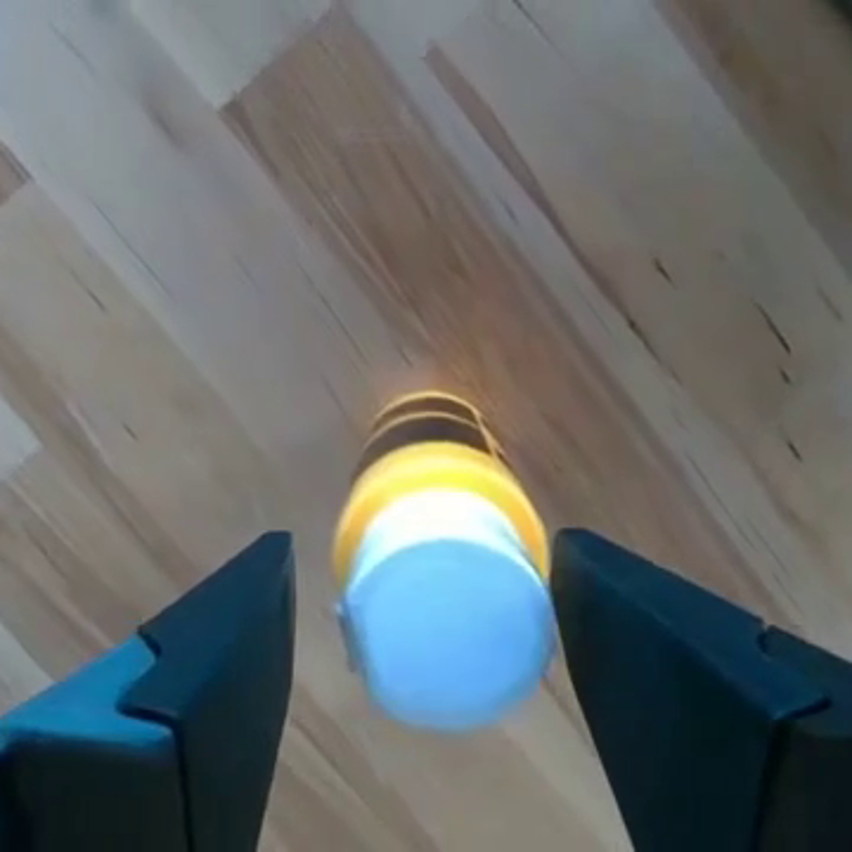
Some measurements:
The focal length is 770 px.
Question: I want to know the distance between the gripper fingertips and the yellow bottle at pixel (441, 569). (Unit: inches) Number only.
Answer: 0.7

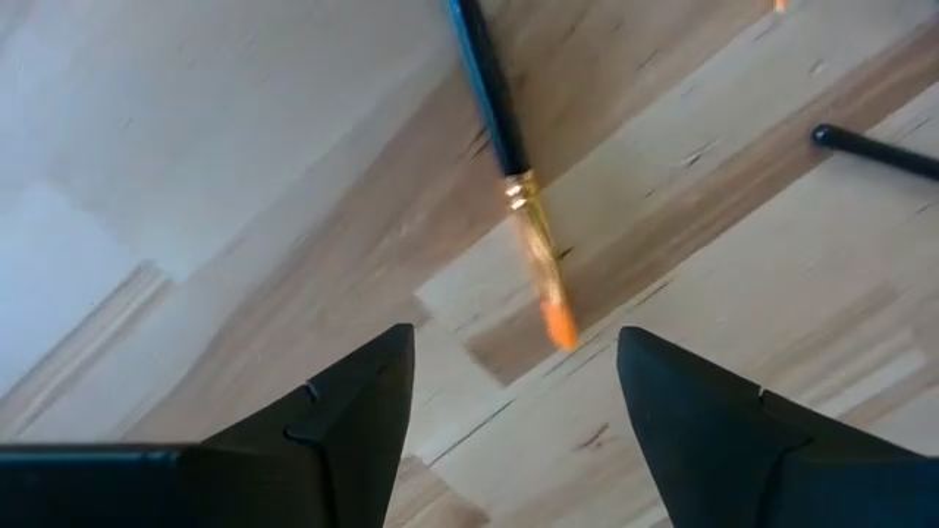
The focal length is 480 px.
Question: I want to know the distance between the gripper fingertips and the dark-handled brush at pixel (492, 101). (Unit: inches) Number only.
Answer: 2.4

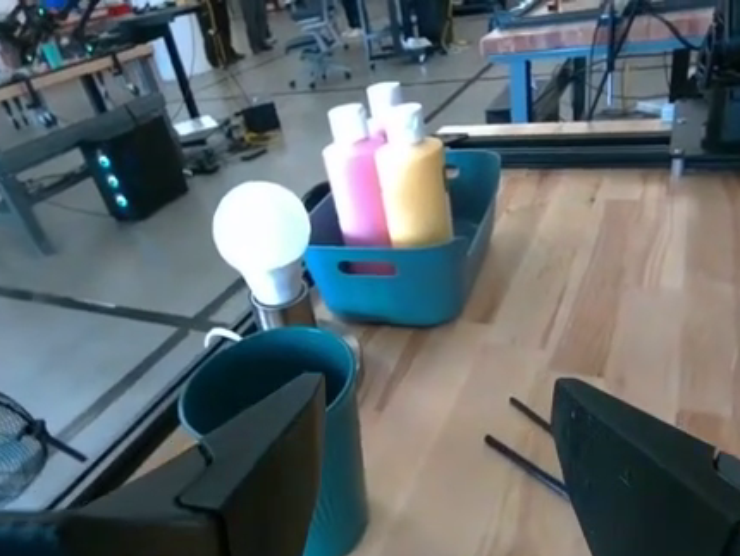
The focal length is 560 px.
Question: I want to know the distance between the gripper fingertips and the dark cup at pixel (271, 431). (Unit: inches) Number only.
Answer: 1.6

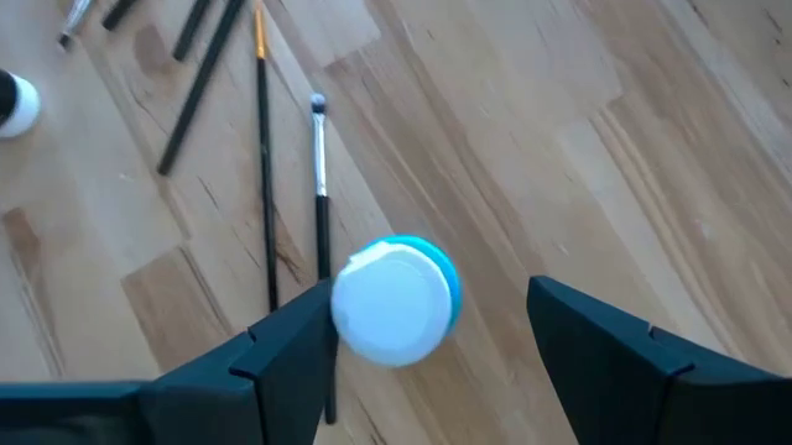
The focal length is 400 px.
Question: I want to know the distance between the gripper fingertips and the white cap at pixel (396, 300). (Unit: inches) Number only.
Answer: 0.9

